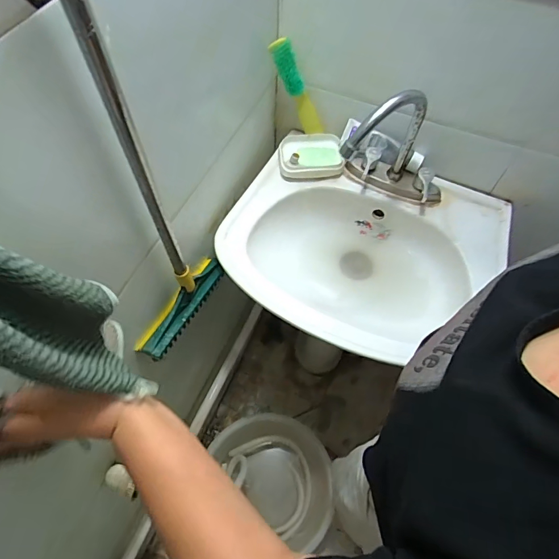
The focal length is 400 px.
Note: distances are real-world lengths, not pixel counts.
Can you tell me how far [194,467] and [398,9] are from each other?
24.49 inches

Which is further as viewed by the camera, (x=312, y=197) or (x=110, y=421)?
(x=312, y=197)

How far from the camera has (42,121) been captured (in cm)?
34.4

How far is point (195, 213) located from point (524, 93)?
53.5 centimetres

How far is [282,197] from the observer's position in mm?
735

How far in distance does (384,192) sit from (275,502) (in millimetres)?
889

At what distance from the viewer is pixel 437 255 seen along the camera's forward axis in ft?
2.391

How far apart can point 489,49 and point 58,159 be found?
22.66 inches

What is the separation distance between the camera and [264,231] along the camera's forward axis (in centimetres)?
72.4

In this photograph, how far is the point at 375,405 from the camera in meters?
1.303

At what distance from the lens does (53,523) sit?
65.4 cm

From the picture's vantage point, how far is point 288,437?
3.663 ft

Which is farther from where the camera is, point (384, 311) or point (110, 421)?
point (384, 311)

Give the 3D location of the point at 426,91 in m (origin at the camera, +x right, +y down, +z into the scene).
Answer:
(0.238, -0.304, 0.649)

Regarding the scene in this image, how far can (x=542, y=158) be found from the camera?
0.641 m

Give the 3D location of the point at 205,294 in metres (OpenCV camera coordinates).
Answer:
(-0.123, 0.025, 0.672)

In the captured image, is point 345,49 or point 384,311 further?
point 384,311

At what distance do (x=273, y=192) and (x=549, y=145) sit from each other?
0.448 metres

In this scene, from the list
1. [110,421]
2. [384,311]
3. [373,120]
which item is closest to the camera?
[110,421]

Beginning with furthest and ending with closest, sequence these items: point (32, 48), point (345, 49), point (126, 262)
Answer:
point (345, 49)
point (126, 262)
point (32, 48)

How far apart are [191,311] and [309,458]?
70.4 cm

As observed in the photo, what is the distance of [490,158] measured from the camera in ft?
2.220

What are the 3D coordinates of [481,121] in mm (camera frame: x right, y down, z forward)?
(327, -255, 650)
